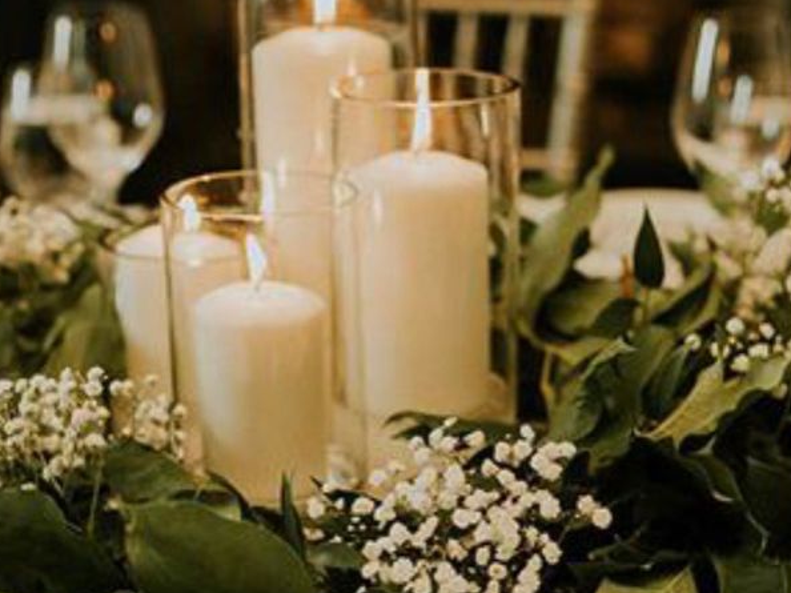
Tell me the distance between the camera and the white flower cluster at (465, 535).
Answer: 1.59 m
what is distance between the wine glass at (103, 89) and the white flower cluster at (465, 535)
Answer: 1.08 m
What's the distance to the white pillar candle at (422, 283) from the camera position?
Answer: 1.81 m
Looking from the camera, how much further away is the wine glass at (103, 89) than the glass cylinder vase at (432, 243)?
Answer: 0.81 m
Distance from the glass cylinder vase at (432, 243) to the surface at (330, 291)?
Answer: 0.06 m
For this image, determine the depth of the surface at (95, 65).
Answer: 2.62 m
